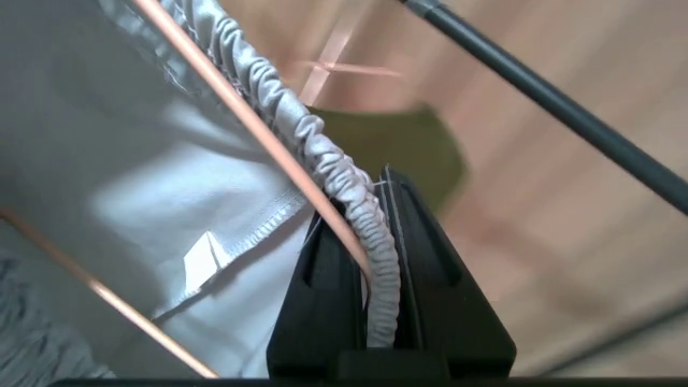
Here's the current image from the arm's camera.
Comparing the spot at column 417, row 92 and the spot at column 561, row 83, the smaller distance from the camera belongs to the spot at column 561, row 83.
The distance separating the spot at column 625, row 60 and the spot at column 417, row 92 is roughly 26.8 cm.
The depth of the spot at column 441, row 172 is 49.7 cm.
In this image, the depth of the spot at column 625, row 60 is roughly 42.4 cm.
